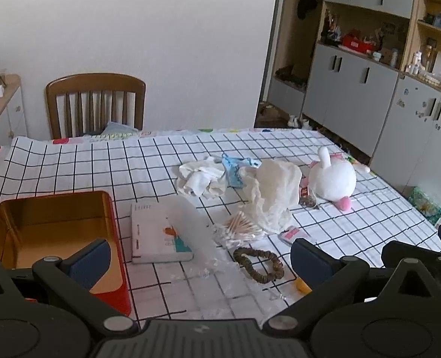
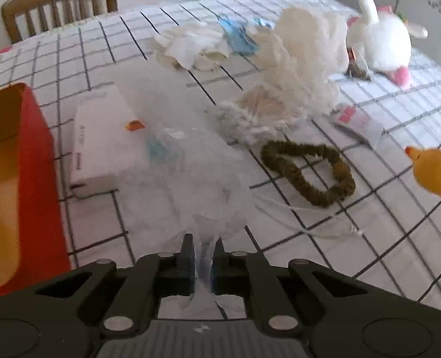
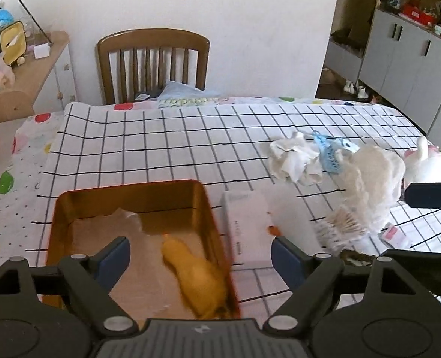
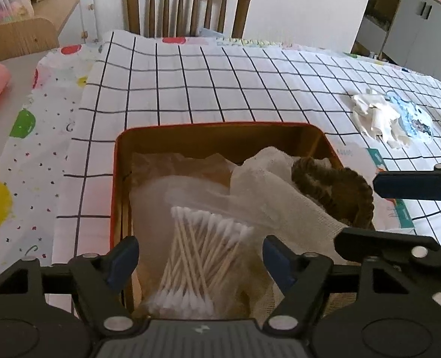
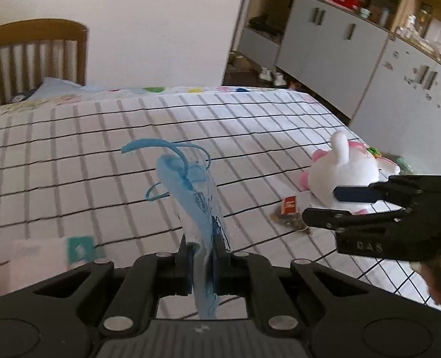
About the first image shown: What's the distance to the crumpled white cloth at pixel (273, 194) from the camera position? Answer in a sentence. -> Along the camera's viewing axis, the crumpled white cloth at pixel (273, 194) is 461 mm out.
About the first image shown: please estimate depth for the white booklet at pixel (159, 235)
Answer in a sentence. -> Relative to the camera, the white booklet at pixel (159, 235) sits at a depth of 386 mm.
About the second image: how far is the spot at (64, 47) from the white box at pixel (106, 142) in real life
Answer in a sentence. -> A string stretched from the white box at pixel (106, 142) to the spot at (64, 47) would measure 266 mm.
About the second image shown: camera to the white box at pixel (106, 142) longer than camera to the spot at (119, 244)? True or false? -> True
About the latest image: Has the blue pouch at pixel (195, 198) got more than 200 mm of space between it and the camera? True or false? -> False
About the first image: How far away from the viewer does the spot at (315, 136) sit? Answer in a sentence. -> The estimated depth of the spot at (315, 136) from the camera is 849 mm.
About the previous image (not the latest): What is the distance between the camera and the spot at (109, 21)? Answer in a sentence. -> The depth of the spot at (109, 21) is 915 mm.
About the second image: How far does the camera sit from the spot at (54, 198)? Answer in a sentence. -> From the lens, the spot at (54, 198) is about 175 mm away.
